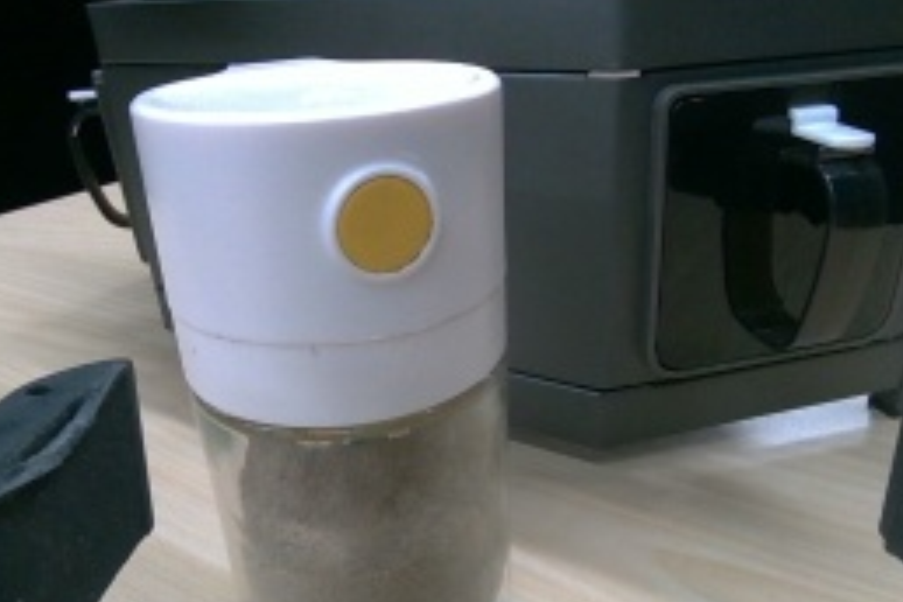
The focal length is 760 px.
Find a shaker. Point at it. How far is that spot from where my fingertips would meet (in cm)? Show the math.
Where the fingertips would meet: pixel (500, 377), depth ≈ 11.2 cm
Shaker: pixel (323, 162), depth ≈ 9.9 cm
Ahead = object depth - fingertip depth = 9.9 - 11.2 = -1.3 cm
Right of the fingertips ≈ -2.4 cm
Down from the fingertips ≈ -2.9 cm
Distance = √(ahead² + right² + down²) = √((-1.3)² + (-2.4)² + (-2.9)²) = 4.0 cm
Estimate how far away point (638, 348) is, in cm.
21.4
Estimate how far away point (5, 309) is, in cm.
37.6
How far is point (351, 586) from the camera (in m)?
0.134
